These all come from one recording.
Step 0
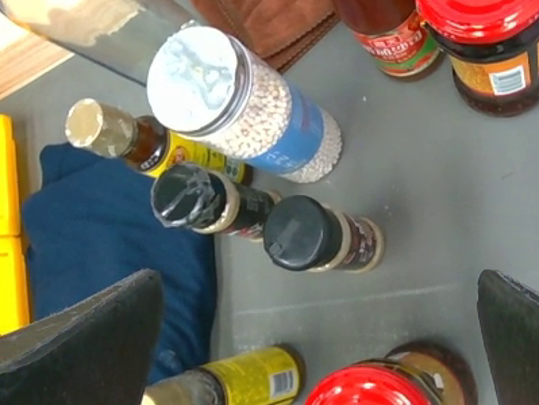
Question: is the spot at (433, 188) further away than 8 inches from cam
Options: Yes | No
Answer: Yes

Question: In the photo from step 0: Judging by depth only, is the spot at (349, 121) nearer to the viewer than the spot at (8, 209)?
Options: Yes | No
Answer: Yes

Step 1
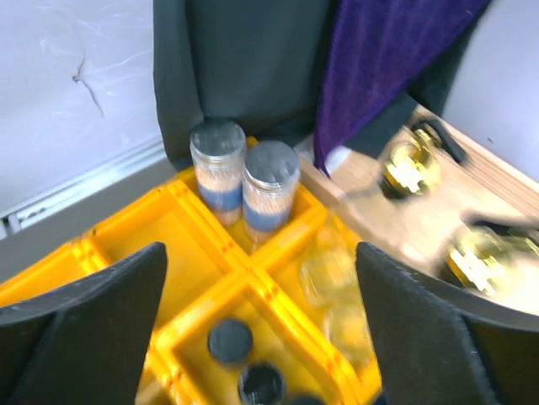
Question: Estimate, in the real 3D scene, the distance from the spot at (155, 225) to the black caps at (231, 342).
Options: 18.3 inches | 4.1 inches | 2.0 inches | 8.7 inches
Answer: 8.7 inches

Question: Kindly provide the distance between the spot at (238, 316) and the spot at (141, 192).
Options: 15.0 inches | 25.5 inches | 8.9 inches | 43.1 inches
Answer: 8.9 inches

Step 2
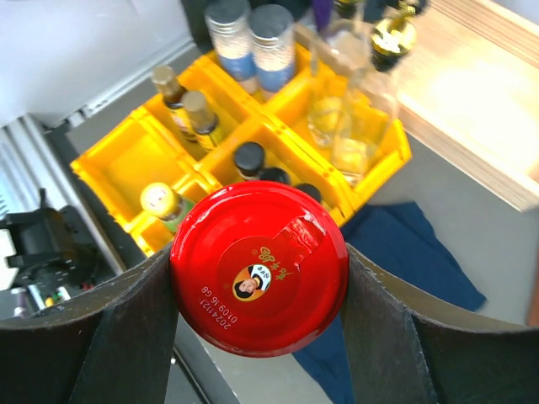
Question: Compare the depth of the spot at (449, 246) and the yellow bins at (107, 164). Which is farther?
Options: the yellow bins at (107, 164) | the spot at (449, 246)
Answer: the yellow bins at (107, 164)

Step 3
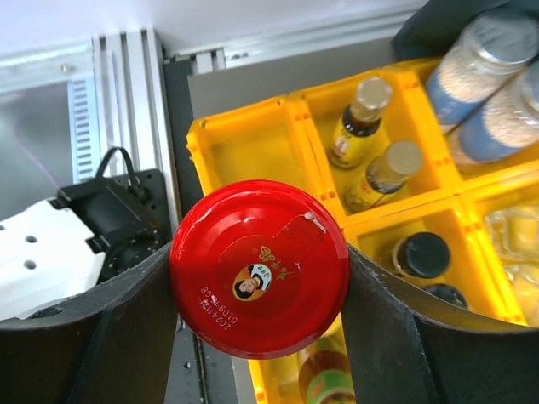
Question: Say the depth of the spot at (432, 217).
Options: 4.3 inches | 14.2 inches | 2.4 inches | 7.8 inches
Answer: 14.2 inches

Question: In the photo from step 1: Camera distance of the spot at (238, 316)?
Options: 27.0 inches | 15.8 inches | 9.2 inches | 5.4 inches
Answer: 15.8 inches

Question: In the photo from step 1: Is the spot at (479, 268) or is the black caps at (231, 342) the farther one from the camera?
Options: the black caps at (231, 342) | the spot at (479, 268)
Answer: the black caps at (231, 342)

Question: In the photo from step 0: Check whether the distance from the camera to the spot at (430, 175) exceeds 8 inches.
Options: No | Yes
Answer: Yes

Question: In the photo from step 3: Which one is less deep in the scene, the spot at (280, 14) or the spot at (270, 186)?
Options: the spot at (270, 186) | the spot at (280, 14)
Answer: the spot at (270, 186)

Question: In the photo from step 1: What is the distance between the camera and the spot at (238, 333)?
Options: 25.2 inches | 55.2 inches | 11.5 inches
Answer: 11.5 inches

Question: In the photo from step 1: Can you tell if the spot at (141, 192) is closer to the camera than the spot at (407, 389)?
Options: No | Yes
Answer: No

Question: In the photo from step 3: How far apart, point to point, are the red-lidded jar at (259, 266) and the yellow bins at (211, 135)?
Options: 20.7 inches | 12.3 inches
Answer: 12.3 inches

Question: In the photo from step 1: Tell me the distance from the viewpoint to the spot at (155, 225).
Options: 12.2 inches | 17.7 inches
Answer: 17.7 inches

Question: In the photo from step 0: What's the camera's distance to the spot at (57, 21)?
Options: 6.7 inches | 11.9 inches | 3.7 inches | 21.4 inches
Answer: 11.9 inches

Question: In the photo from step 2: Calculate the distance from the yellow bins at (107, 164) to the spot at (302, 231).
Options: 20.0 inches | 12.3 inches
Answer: 20.0 inches

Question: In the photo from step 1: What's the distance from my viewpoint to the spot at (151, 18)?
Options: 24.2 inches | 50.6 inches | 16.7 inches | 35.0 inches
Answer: 16.7 inches

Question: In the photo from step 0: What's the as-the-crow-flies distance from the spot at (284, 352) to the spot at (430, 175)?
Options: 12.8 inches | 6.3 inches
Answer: 6.3 inches

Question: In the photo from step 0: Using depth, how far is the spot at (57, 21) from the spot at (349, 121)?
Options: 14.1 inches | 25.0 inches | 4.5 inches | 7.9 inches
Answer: 7.9 inches

